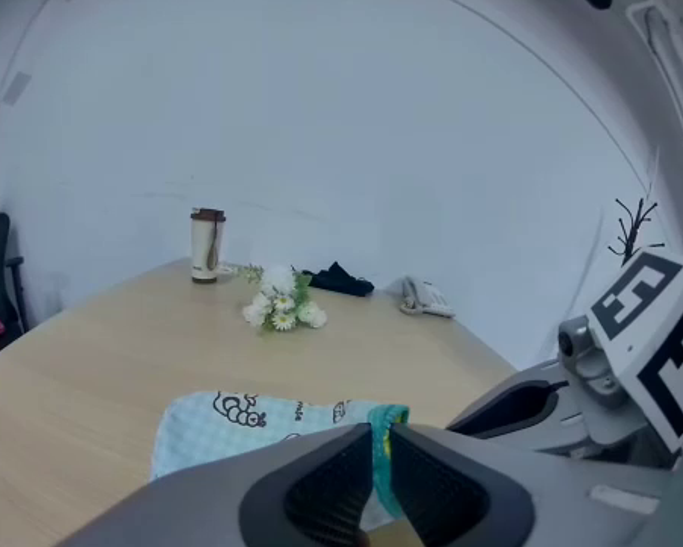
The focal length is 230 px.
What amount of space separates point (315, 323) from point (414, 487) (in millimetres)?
404

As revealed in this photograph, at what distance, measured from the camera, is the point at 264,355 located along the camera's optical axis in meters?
0.346

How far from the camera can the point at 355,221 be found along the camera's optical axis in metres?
0.864

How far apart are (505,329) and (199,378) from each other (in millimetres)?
1313

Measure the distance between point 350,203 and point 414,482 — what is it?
0.855 meters

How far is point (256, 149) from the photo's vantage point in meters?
0.791

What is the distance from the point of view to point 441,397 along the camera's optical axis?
302mm

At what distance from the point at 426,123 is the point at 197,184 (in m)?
0.876

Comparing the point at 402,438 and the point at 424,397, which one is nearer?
the point at 402,438

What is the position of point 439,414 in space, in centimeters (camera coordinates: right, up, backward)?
(13.5, -19.8, -26.2)

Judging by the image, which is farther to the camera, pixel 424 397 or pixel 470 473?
pixel 424 397

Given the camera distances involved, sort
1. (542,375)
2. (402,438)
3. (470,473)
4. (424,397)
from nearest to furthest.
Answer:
(470,473) → (402,438) → (542,375) → (424,397)

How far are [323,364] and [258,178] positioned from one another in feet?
2.376

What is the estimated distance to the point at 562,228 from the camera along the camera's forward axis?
91.7 cm

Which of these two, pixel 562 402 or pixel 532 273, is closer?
pixel 562 402

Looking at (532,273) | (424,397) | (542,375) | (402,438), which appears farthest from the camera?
(532,273)

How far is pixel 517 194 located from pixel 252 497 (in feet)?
4.104

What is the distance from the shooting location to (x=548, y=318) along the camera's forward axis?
1.024m

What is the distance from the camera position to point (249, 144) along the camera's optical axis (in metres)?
0.786

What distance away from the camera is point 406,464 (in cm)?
7.6

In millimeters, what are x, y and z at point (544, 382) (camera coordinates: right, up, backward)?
(138, -71, -106)

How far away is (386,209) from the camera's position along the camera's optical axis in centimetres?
86.0

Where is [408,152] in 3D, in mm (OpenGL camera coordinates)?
(236, 470, -818)
